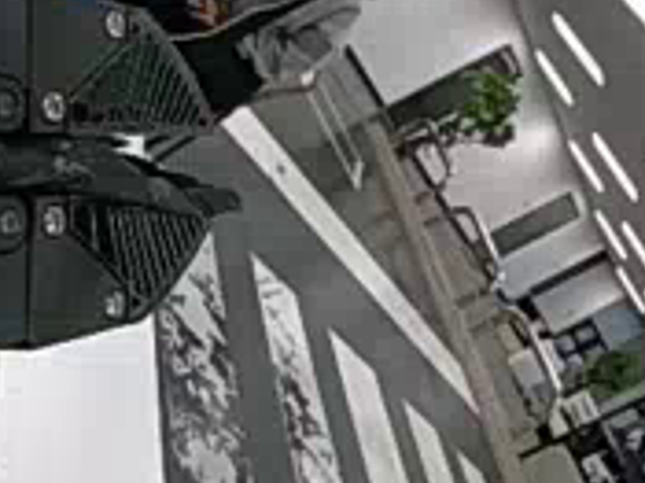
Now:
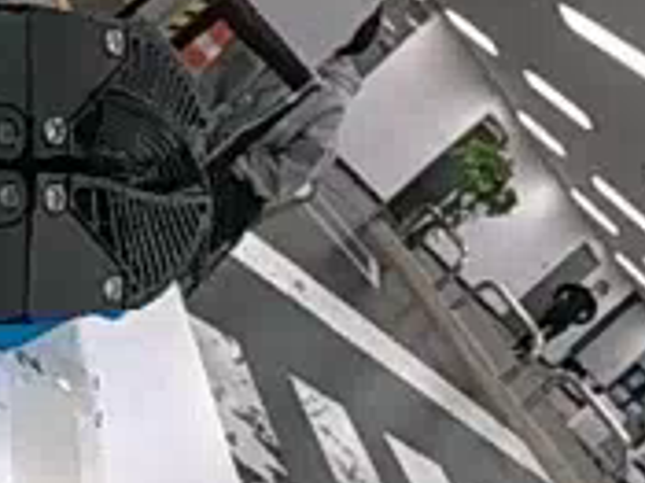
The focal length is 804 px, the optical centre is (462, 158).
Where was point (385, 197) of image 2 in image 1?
[387, 101]
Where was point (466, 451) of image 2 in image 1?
[403, 363]
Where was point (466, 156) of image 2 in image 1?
[475, 81]
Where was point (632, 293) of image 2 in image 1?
[601, 251]
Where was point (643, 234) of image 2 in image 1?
[626, 198]
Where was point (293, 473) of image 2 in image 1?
[232, 345]
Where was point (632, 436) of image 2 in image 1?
[564, 386]
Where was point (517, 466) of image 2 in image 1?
[449, 388]
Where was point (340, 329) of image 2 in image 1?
[310, 220]
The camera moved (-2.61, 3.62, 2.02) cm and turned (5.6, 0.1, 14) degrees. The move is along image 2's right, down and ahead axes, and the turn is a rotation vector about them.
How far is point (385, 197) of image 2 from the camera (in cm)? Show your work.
Match in image 1: (387, 101)
Lens distortion: small
Without the rotation = (387, 101) rotated by (-5.6, -0.1, -14) degrees = (384, 199)
Disparity in y = 199 - 197 = 2 px, too small to triangulate
Depth ≈ 772.7 cm
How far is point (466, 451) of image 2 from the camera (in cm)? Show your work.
Match in image 1: (403, 363)
Lens distortion: small
Without the rotation = (403, 363) rotated by (-5.6, -0.1, -14) degrees = (462, 457)
Disparity in y = 457 - 451 = 6 px, too small to triangulate
Depth ≈ 490.4 cm
